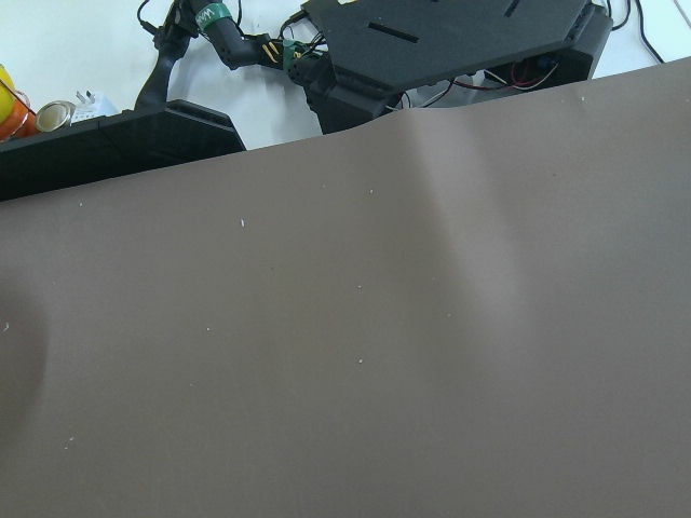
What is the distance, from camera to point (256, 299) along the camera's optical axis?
0.401 m

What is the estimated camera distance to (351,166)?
0.439 m

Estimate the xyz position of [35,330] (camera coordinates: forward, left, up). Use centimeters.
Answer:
(41.8, 25.9, -5.7)

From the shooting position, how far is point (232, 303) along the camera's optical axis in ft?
1.321

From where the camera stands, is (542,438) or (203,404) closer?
(542,438)

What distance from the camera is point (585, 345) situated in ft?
1.150

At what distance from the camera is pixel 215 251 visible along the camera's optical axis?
42.5cm

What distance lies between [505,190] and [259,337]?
0.753 ft

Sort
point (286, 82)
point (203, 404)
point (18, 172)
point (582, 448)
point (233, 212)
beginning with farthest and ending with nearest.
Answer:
point (286, 82) > point (18, 172) > point (233, 212) > point (203, 404) > point (582, 448)

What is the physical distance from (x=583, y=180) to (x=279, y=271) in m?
0.255

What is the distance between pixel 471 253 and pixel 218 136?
25.9 cm

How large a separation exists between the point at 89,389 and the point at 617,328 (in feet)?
1.296

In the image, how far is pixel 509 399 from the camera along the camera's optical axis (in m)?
0.343

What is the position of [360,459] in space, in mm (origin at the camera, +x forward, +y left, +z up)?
(341, -10, -134)

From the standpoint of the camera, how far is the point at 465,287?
0.380 m

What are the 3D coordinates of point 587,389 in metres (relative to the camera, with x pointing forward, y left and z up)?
(0.339, -0.163, -0.086)

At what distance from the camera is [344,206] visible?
0.424 metres

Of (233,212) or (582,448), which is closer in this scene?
(582,448)

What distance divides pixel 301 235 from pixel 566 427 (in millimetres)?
241

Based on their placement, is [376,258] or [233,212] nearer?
[376,258]

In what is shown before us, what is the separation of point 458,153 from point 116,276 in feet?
1.019

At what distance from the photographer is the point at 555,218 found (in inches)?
15.47

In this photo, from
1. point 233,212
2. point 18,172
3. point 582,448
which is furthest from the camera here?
point 18,172
